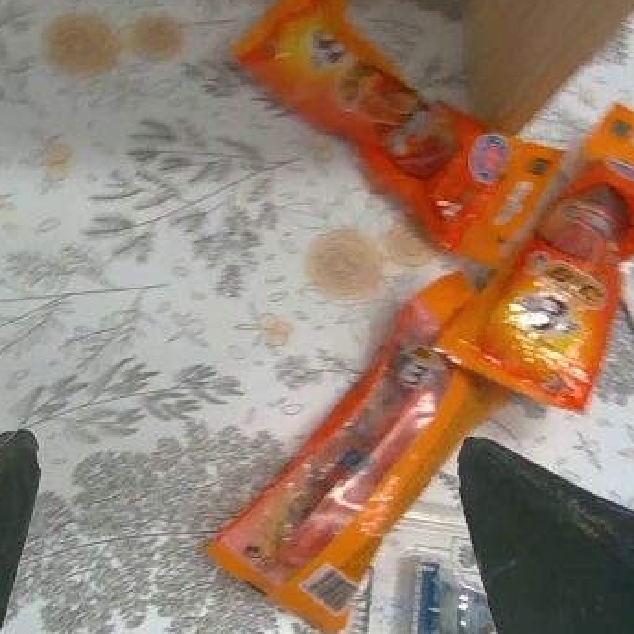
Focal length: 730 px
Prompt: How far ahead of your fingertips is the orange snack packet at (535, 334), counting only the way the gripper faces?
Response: approximately 5.8 inches

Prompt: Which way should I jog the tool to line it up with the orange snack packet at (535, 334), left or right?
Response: right

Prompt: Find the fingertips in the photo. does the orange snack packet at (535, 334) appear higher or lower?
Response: higher

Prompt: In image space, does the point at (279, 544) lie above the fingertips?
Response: no

